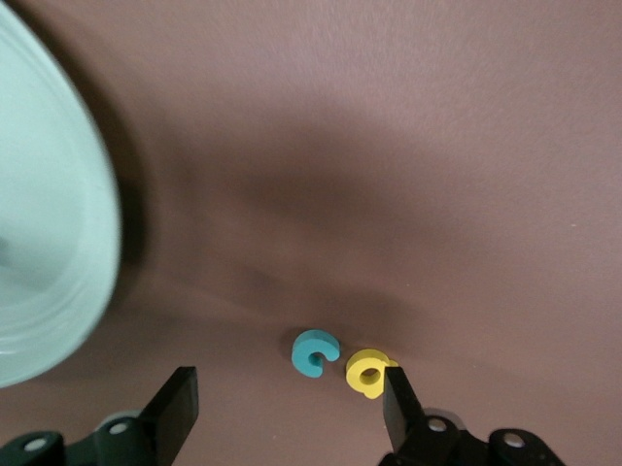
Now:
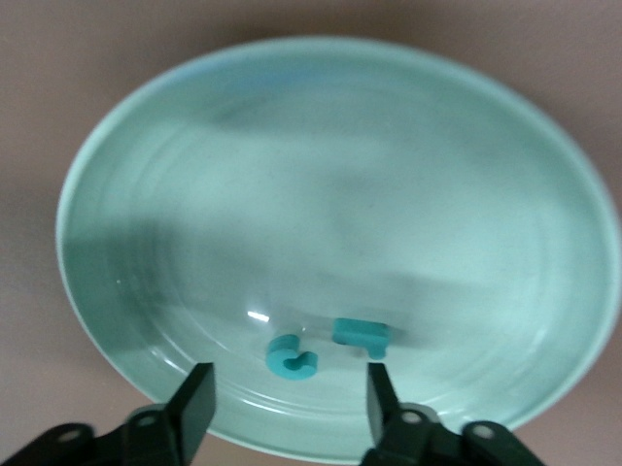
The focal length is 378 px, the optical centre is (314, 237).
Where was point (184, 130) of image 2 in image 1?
out of view
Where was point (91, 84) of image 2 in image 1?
out of view
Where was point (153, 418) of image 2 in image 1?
on the gripper
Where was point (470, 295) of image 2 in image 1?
[57, 207]
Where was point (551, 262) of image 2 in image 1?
[93, 169]
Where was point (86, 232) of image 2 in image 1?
out of view
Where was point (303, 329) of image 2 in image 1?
out of view
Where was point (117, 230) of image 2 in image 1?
out of view
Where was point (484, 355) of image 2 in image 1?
[77, 276]
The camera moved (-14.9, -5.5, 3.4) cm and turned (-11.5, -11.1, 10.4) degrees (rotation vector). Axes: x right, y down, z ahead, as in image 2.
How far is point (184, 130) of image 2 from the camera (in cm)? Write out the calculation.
Same point in image 1: out of view, so can't triangulate
Depth ≈ 11.8 cm
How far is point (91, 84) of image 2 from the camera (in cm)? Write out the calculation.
Same point in image 1: out of view, so can't triangulate
Depth ≈ 12.4 cm
